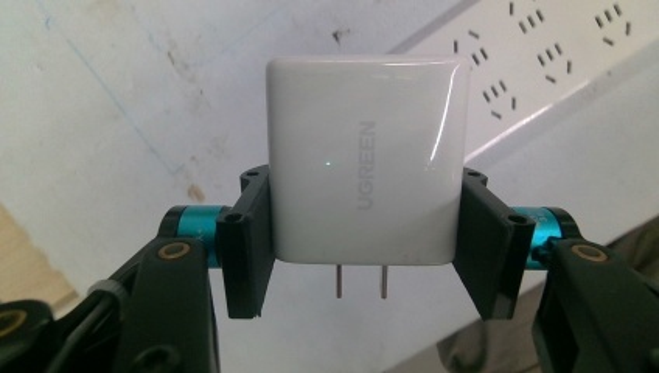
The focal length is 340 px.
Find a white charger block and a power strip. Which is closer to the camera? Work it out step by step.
White charger block: at (367, 112), depth ≈ 8.3 cm
Power strip: at (543, 47), depth ≈ 22.1 cm
Compare the depths: 8.3 < 22.1
Closer: white charger block
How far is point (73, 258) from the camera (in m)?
0.285
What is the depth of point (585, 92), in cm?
25.2
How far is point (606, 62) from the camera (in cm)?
22.2
